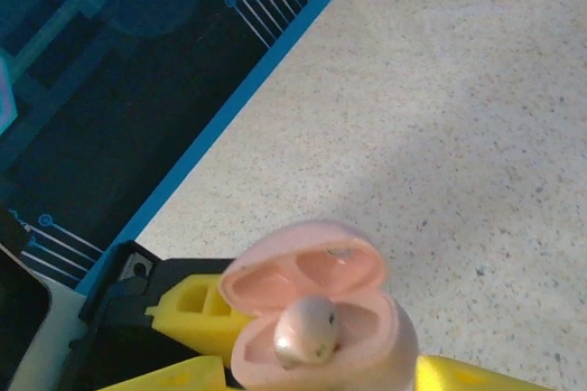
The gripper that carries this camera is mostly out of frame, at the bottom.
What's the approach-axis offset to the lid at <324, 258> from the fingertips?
Looks like 2.6 centimetres.
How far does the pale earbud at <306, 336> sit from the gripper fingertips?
Around 0.9 centimetres to the pale earbud at <306, 336>.
